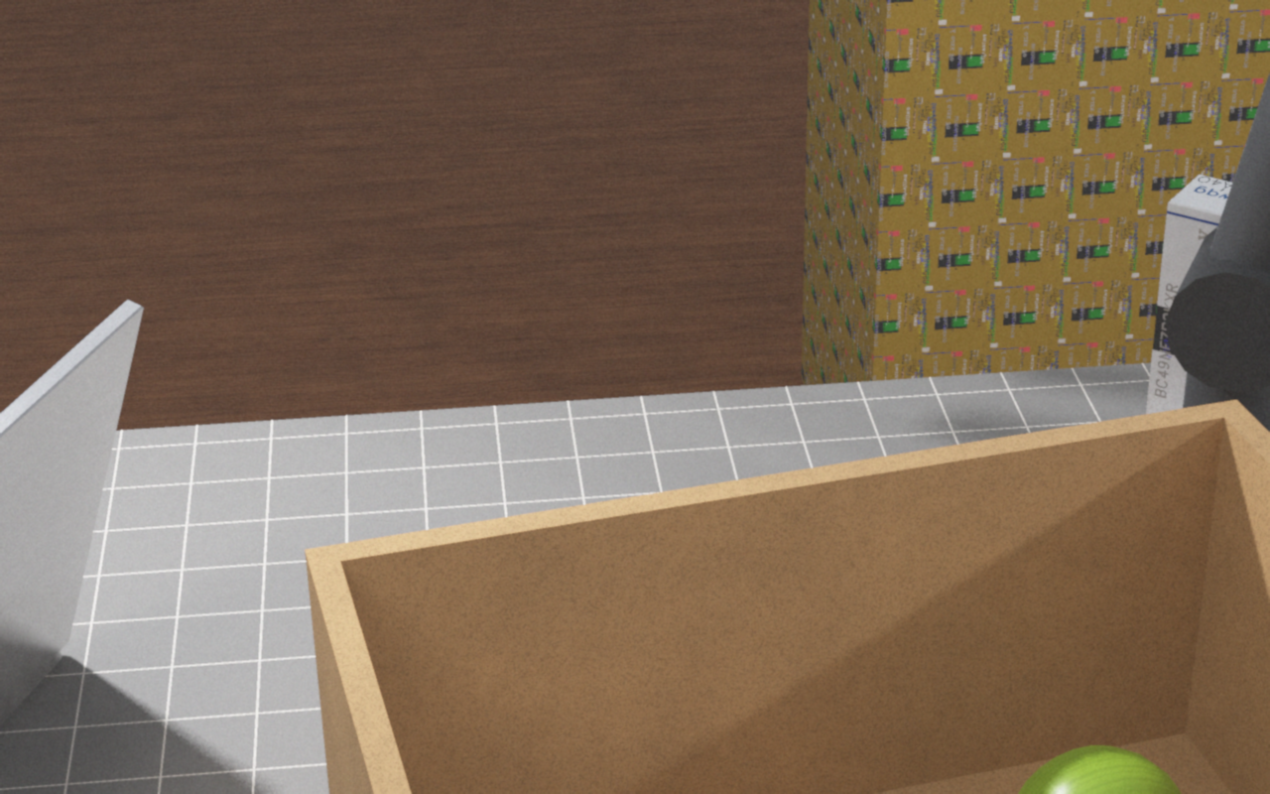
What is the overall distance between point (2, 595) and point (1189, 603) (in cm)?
51.8

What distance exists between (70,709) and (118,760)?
0.049 metres

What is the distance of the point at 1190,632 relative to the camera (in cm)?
107.2

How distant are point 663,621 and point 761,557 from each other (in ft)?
0.158

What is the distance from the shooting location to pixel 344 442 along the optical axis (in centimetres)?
134.3

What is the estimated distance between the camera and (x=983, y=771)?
108.0 cm

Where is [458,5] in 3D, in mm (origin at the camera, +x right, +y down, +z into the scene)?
(-305, -678, 4184)

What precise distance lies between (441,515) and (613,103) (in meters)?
2.579

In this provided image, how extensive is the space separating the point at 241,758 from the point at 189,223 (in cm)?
242.7

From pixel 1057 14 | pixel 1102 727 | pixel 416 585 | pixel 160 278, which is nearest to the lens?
pixel 416 585

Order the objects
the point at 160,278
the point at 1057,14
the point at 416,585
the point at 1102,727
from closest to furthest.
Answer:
1. the point at 416,585
2. the point at 1102,727
3. the point at 1057,14
4. the point at 160,278

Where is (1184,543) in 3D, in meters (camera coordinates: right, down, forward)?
(0.238, 0.063, 1.046)

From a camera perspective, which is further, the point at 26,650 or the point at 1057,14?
the point at 1057,14

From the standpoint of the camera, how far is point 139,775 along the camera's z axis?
1092 millimetres

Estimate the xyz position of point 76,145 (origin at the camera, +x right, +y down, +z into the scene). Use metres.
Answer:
(-0.853, -0.384, 3.694)

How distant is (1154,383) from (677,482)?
258mm

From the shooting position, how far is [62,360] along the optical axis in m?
1.007

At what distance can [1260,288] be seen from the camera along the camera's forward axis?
106.9 centimetres

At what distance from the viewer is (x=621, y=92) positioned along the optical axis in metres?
3.838

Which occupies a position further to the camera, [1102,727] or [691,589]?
[1102,727]

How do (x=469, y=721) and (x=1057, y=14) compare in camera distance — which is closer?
(x=469, y=721)

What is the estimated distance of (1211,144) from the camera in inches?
96.05

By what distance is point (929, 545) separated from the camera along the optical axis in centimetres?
100.9
